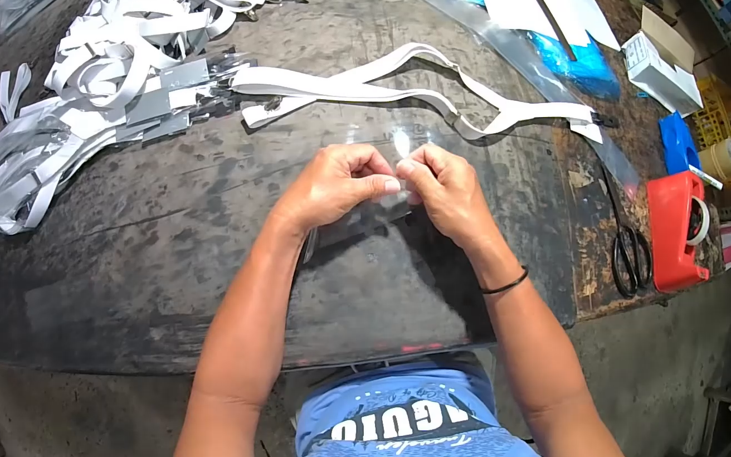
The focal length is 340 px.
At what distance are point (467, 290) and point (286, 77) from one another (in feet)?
1.228

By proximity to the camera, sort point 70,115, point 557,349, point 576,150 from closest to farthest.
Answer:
point 557,349
point 70,115
point 576,150

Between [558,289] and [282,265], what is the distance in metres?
0.373

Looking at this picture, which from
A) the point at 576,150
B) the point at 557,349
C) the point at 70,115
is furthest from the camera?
the point at 576,150

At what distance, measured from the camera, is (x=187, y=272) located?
383 mm

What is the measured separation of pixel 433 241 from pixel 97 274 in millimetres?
462

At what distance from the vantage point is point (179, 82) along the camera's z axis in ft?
1.302

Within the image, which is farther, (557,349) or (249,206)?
(249,206)

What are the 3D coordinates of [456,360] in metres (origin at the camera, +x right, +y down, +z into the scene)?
(0.137, 0.193, 0.467)

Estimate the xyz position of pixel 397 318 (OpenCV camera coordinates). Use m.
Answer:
(0.039, 0.107, 0.399)

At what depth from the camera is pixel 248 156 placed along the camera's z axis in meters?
0.418

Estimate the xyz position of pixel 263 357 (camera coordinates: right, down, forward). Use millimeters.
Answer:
(-103, 130, 320)

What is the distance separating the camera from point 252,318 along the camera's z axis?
0.318 meters

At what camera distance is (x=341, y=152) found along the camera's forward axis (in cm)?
34.1

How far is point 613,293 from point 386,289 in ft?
1.230

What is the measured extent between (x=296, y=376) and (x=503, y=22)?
27.87 inches

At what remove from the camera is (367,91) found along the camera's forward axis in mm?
443

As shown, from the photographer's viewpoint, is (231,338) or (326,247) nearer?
(231,338)

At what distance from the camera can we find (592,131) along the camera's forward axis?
0.483 meters

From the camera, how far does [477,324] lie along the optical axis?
1.344ft

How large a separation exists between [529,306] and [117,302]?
503 millimetres

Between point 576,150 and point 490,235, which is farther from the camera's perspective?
point 576,150

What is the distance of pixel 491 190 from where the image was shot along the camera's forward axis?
446 millimetres
